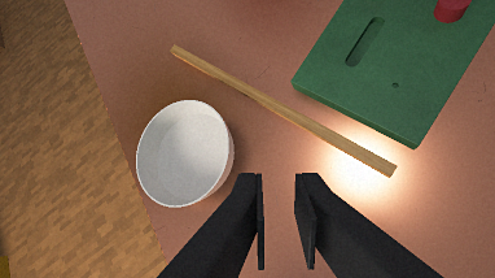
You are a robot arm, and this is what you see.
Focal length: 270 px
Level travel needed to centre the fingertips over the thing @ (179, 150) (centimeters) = 14.6 cm
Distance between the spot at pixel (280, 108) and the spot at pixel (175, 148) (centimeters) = 13.7 cm
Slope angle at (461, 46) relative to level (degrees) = 0 deg
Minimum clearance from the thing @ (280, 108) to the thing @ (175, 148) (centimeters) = 3.5 cm
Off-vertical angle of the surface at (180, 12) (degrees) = 90 deg
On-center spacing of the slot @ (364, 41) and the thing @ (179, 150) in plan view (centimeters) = 21.9 cm
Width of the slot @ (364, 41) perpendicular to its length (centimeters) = 1.3 cm
